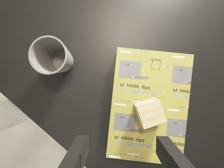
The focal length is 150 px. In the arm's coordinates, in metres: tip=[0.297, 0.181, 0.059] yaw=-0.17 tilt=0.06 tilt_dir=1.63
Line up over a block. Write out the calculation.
Block: pixel (150, 113)
Where the gripper would land: (119, 115)
Error right in the picture ≈ 0.054 m
Error up in the picture ≈ 0.013 m
Picture right, in the arm's axes = (cos(yaw), sin(yaw)) = (cos(-0.17), sin(-0.17)) = (0.986, -0.169)
Picture up, in the arm's axes = (-sin(yaw), cos(yaw)) = (0.169, 0.986)
Move = error right × picture right + error up × picture up = 0.054 × (0.986, -0.169) + 0.013 × (0.169, 0.986) = (0.055, 0.004) m
Target = tip + move = (0.297, 0.181) + (0.055, 0.004) = (0.352, 0.185) m
Distance to move = √(0.055² + 0.004²) = 0.055 m
Lined up before the move (within 0.02 m)? 0.055 ≥ 0.02, so no
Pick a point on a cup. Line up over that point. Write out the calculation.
Cup: pixel (49, 55)
Where the gripper would land: (119, 115)
Error right in the picture ≈ -0.150 m
Error up in the picture ≈ 0.124 m
Picture right, in the arm's axes = (cos(yaw), sin(yaw)) = (cos(-0.17), sin(-0.17)) = (0.986, -0.169)
Picture up, in the arm's axes = (-sin(yaw), cos(yaw)) = (0.169, 0.986)
Move = error right × picture right + error up × picture up = -0.150 × (0.986, -0.169) + 0.124 × (0.169, 0.986) = (-0.127, 0.148) m
Target = tip + move = (0.297, 0.181) + (-0.127, 0.148) = (0.170, 0.329) m
Distance to move = √((-0.127)² + 0.148²) = 0.195 m
Lined up before the move (within 0.02 m)? 0.195 ≥ 0.02, so no
